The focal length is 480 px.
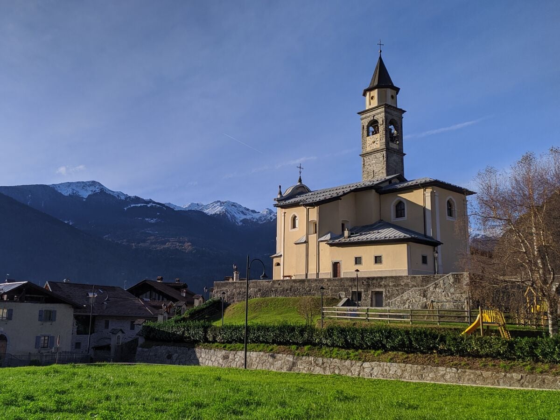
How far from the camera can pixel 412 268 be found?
38062mm

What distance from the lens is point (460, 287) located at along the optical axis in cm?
2973

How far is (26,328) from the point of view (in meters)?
42.8

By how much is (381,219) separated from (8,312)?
34.5 m

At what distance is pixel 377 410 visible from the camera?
12.4 metres

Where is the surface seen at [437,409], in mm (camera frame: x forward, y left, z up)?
(12844, -4209, -5331)

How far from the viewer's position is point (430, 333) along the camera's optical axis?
2255 cm

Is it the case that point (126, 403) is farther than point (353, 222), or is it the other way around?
point (353, 222)

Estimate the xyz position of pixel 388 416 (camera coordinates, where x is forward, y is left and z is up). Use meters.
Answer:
(11.57, -2.61, -4.97)

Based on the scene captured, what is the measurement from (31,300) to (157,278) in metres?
34.0

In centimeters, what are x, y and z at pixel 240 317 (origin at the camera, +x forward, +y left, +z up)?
(4003, 332, -896)

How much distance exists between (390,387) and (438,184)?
28320mm

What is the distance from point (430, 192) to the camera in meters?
42.5

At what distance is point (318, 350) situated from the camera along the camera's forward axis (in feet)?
86.8

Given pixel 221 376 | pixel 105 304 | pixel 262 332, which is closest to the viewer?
pixel 221 376

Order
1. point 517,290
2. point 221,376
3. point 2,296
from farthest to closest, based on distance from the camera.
point 2,296, point 517,290, point 221,376

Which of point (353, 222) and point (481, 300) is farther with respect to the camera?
point (353, 222)

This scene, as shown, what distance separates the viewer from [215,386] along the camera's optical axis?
1622 cm

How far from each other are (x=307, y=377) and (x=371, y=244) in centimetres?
2057

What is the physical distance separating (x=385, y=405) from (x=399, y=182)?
1443 inches

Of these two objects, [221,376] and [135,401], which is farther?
[221,376]

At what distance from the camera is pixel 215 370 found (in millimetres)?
24047

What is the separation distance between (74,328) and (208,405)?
39962 mm
